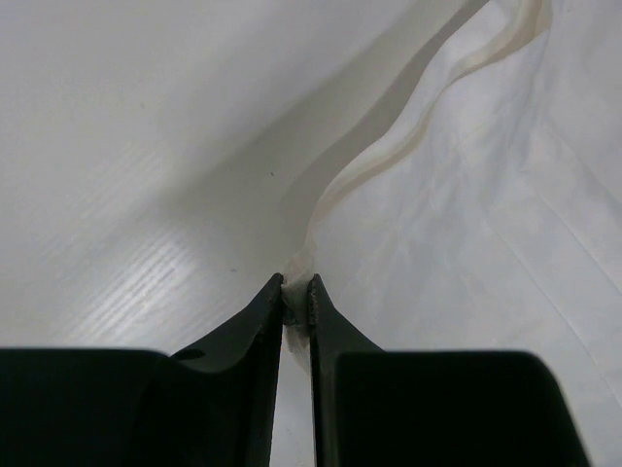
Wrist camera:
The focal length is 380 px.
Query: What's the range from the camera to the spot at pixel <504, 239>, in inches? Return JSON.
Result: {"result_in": 10.1}
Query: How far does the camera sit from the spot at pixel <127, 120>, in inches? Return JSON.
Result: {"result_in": 8.3}
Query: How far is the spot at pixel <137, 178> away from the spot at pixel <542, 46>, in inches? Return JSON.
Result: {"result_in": 10.4}
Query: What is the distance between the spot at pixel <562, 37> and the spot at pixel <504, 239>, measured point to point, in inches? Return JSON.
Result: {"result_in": 5.4}
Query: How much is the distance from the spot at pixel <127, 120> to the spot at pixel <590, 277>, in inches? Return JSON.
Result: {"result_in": 12.7}
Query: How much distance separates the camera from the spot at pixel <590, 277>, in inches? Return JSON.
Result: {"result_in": 10.7}
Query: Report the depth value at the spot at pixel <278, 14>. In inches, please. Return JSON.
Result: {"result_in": 8.6}
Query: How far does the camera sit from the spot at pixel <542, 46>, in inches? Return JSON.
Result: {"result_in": 9.5}
